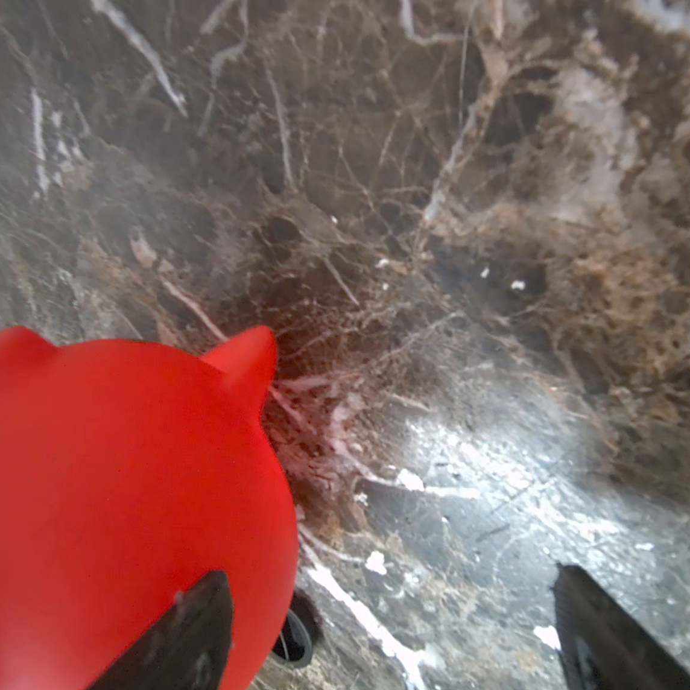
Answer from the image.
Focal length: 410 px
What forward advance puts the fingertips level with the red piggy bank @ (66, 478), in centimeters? Around 0.8 centimeters.
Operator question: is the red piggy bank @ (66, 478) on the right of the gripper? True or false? False.
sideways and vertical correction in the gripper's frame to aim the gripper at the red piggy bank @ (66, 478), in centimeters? 7.5 centimeters left, then 2.4 centimeters up.
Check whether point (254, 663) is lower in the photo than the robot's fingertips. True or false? True.
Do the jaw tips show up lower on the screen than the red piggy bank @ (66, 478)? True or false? True.
